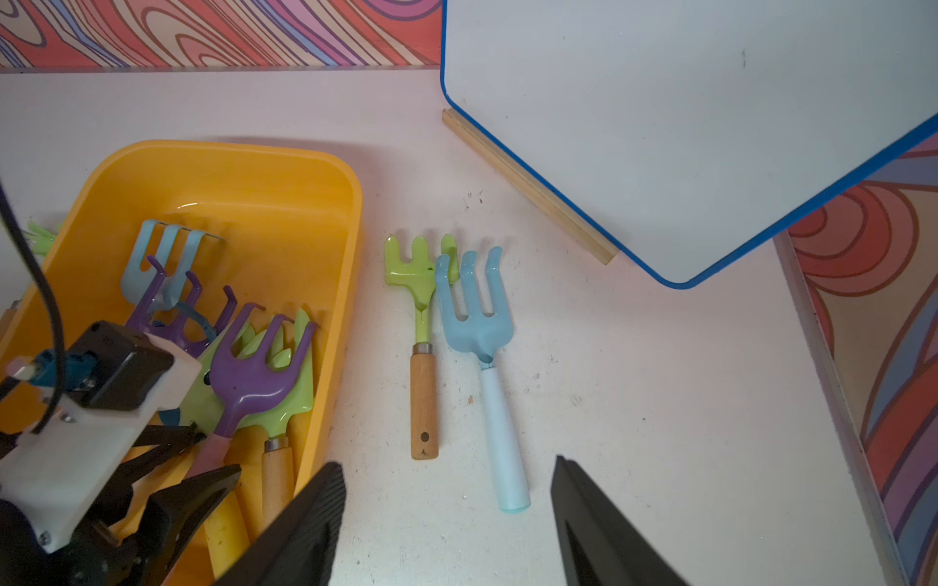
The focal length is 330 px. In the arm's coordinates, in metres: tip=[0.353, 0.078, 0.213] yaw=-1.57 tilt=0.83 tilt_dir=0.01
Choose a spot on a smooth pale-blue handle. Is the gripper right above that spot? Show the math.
Smooth pale-blue handle: pixel (513, 493)
Spot straight below the gripper: (455, 446)
Offset right in the picture ≈ 0.045 m
Offset up in the picture ≈ -0.029 m
Picture right, in the arm's axes = (cos(yaw), sin(yaw)) = (cos(-1.57), sin(-1.57)) = (0.001, -1.000)
Picture up, in the arm's axes = (-sin(yaw), cos(yaw)) = (1.000, 0.001)
Move = offset right × picture right + offset up × picture up = 0.045 × (0.001, -1.000) + (-0.029) × (1.000, 0.001) = (-0.029, -0.045) m
Goal = tip + move = (0.353, 0.078) + (-0.029, -0.045) = (0.324, 0.033) m
Distance to move = √((-0.029)² + (-0.045)²) = 0.054 m
Lined up (within 0.02 m)? 0.054 ≥ 0.02, so no
